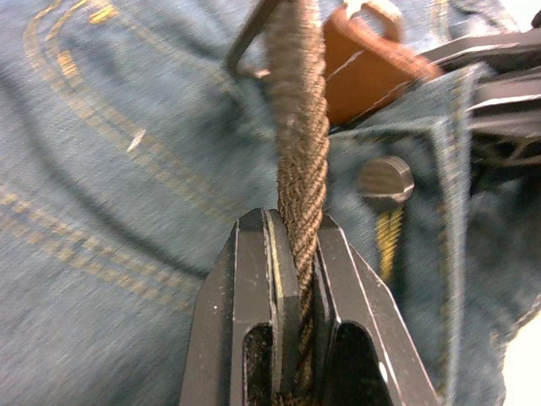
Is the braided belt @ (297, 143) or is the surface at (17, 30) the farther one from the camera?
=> The surface at (17, 30).
